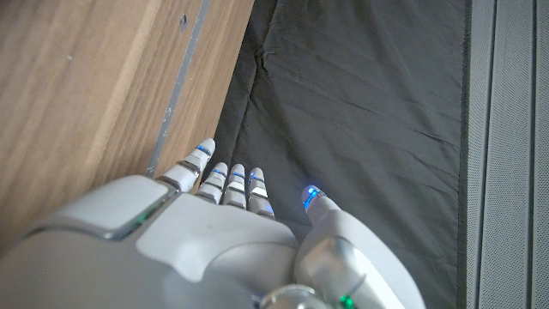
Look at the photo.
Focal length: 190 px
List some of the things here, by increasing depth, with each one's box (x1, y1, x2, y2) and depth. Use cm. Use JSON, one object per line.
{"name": "brown wooden panel", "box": [0, 0, 252, 250], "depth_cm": 10.7}
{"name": "brown wooden panel", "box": [155, 0, 253, 175], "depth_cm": 30.8}
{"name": "black fabric sheet", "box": [213, 0, 465, 308], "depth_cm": 61.5}
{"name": "grey perforated metal panel", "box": [466, 1, 495, 308], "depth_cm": 141.9}

